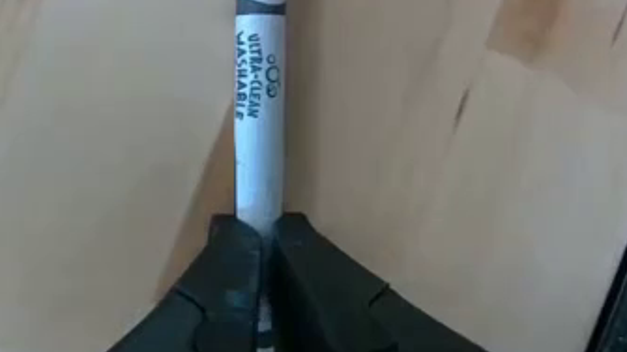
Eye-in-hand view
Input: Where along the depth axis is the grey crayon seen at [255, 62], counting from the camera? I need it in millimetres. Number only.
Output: 101
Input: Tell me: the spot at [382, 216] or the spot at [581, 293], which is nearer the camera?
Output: spot at [382, 216]
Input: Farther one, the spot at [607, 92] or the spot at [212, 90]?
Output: spot at [607, 92]
